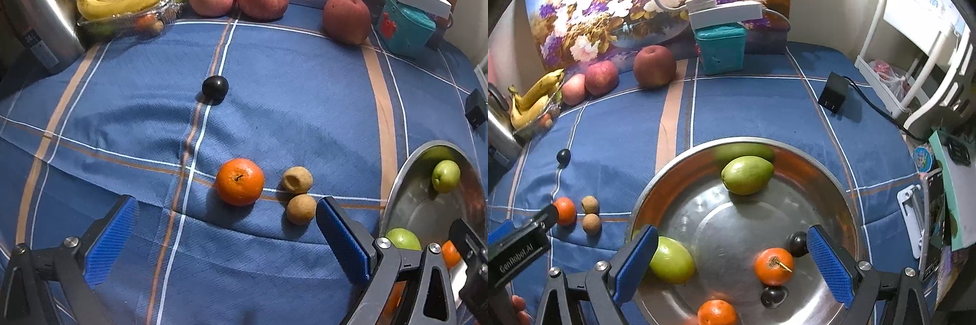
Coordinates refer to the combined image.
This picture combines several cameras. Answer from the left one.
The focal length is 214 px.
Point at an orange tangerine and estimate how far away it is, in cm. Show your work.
Position in the image: (239, 182)
Endpoints: (234, 206), (245, 158)
Size in pixels = sqrt((245 - 234)^2 + (206 - 158)^2) = 49 px
Physical size ≈ 4.0 cm
Distance = focal length * physical size / size in pixels = 214 * 4.0 / 49 = 17.5 cm
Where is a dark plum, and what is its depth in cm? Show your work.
Position in the image: (215, 90)
Endpoints: (201, 87), (228, 87)
Size in pixels = 228 - 201 = 27 px
Physical size ≈ 2.8 cm
Distance = focal length * physical size / size in pixels = 214 * 2.8 / 27 = 22.2 cm
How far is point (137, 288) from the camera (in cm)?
15.1
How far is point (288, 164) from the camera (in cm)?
19.4
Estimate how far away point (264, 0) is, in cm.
25.3
